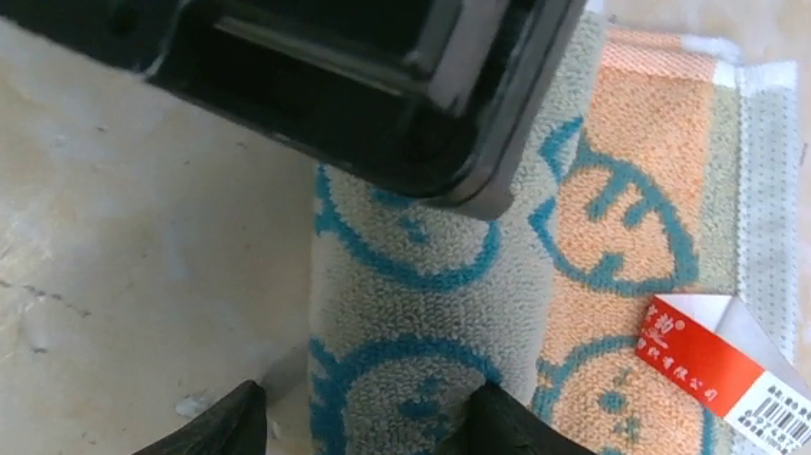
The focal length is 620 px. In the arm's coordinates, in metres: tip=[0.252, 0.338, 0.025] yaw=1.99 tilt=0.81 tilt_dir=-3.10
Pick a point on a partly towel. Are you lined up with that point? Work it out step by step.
Partly towel: at (428, 307)
Where the gripper would land if it went straight down: (368, 391)
Offset right in the image: about 0.002 m
Offset up in the image: about 0.024 m
Image right, in the arm's axes = (cos(yaw), sin(yaw)) = (cos(1.99), sin(1.99)) = (-0.407, 0.913)
Image up, in the arm's axes = (-sin(yaw), cos(yaw)) = (-0.913, -0.407)
Move = offset right * image right + offset up * image up = 0.002 * (-0.407, 0.913) + 0.024 * (-0.913, -0.407) = (-0.023, -0.008) m
Target = tip + move = (0.252, 0.338) + (-0.023, -0.008) = (0.229, 0.330) m
Distance to move = sqrt((-0.023)^2 + (-0.008)^2) = 0.024 m
Lined up (within 0.02 m)? 0.024 >= 0.02, so no
